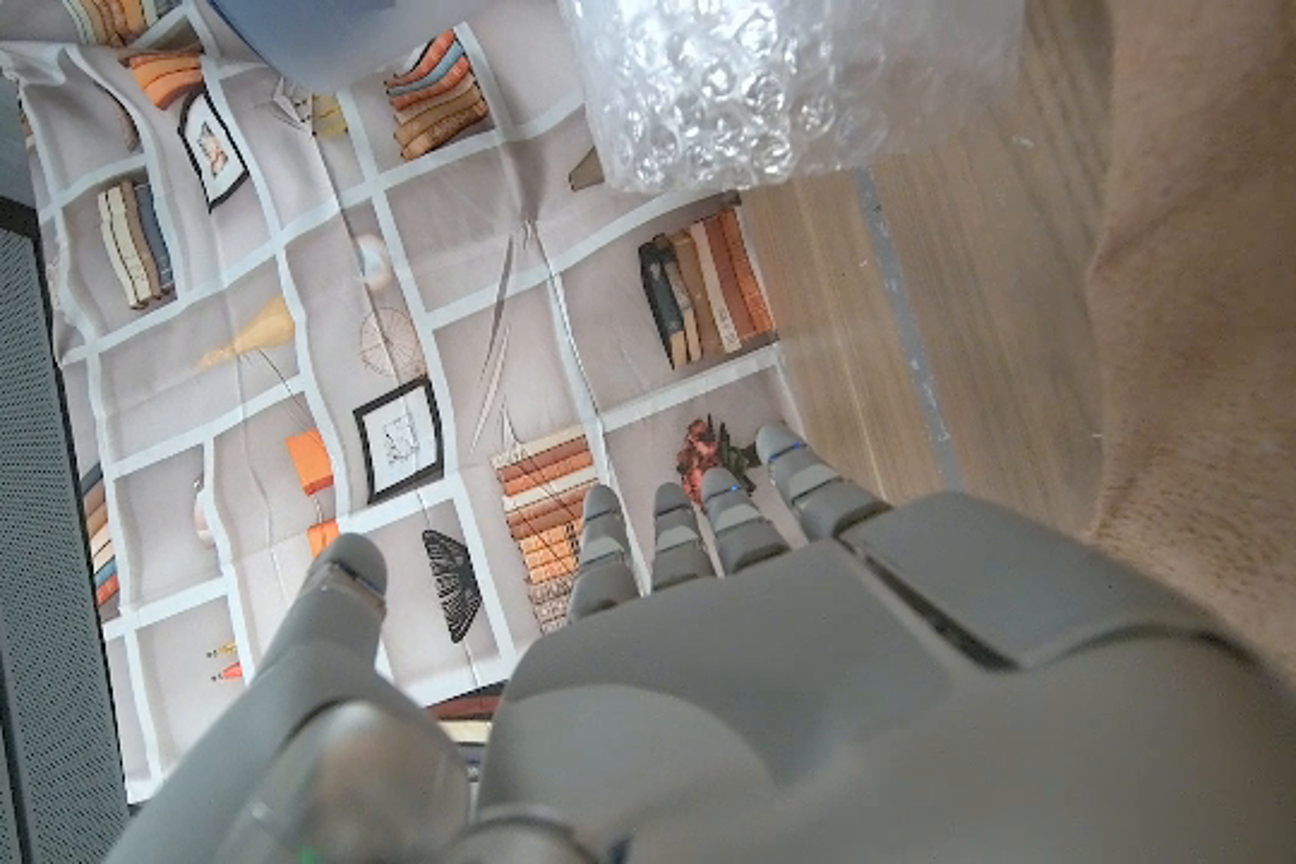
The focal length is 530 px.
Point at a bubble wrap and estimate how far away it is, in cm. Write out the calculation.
Location: (750, 92)
Edge pixels: (586, 96), (999, 96)
Apparent span = 999 - 586 = 413 px
Actual span: about 10.5 cm
Depth = focal length * actual span / apparent span = 530 * 10.5 / 413 = 13.5 cm
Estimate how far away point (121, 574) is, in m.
0.659
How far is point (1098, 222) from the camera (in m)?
0.140
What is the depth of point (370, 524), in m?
0.596
